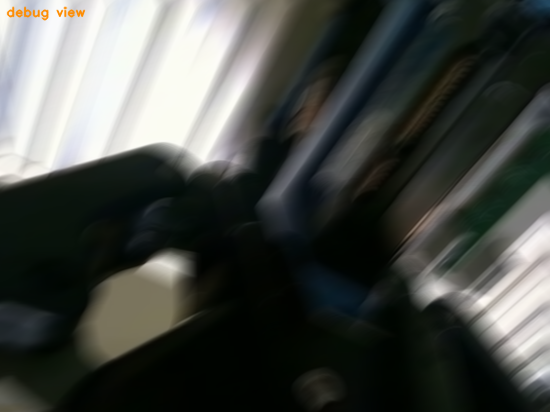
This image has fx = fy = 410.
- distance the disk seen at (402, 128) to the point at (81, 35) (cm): 19.4
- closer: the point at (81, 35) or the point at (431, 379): point at (431, 379)
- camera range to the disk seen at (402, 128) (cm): 8.8
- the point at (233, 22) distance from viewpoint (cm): 20.9
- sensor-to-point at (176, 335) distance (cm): 7.3
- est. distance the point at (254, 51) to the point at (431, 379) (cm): 18.5
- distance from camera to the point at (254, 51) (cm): 21.6
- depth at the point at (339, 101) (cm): 12.5
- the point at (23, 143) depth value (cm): 24.6
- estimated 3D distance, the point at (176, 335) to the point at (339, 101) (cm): 8.5
